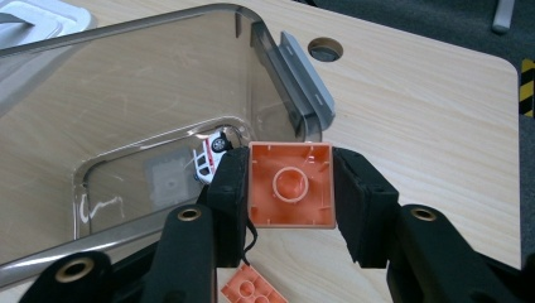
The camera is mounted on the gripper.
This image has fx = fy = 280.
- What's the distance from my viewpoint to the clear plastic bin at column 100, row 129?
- 28.5 cm
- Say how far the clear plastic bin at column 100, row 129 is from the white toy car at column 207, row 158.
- 12.6 cm
